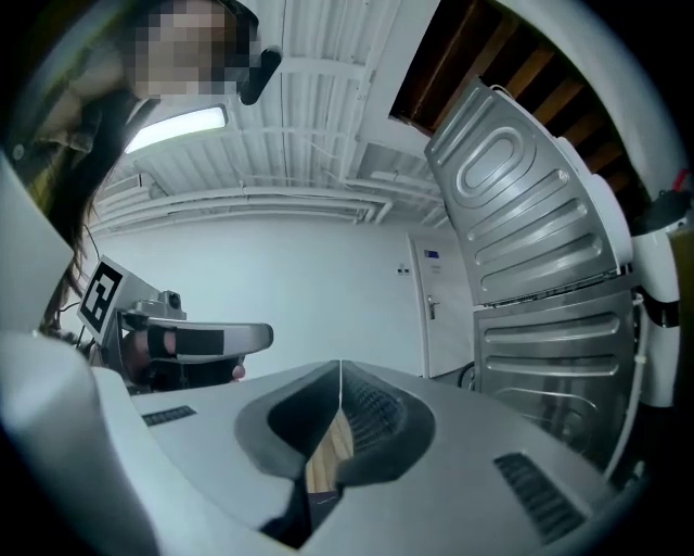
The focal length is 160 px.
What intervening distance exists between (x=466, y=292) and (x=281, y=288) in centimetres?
261.3

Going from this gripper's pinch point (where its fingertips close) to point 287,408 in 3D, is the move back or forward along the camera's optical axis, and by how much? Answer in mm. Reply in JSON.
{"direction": "back", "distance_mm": 47}

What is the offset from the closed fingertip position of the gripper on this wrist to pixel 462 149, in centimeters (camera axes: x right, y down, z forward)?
(47.4, -57.0, 35.4)

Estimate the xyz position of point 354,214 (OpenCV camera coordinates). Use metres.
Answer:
(0.128, -0.864, 2.066)

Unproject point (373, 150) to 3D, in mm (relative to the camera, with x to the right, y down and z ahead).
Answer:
(306, -1358, 1440)

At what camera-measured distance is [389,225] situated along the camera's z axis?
2242mm

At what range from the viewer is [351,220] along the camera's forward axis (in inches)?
84.52

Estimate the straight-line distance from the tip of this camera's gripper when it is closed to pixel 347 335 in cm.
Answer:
173.7

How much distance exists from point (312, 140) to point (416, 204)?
159.2 centimetres

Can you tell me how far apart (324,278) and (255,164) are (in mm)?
1531

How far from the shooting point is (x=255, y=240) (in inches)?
71.98

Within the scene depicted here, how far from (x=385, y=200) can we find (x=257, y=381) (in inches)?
81.76

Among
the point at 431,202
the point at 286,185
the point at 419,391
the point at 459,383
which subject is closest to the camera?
the point at 419,391

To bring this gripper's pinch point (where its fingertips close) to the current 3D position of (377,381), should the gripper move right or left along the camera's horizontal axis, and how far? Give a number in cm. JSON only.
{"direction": "right", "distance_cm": 2.5}

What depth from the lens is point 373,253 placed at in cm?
206.9

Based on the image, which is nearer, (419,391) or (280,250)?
(419,391)

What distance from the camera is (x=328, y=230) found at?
2.040 metres

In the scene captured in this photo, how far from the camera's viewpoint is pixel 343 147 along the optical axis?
4.608 feet

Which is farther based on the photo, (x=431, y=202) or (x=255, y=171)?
(x=431, y=202)

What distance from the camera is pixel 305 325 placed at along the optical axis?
1701 mm

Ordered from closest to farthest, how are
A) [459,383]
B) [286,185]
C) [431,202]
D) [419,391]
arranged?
[419,391]
[459,383]
[286,185]
[431,202]

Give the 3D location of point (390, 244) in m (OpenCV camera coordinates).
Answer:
(0.634, -0.479, 2.155)

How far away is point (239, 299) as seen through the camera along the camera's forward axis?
1.623m

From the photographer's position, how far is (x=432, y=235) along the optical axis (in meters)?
2.339

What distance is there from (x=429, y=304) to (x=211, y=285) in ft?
8.862

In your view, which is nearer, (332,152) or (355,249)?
(332,152)

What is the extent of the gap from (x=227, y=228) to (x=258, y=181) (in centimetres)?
71.3
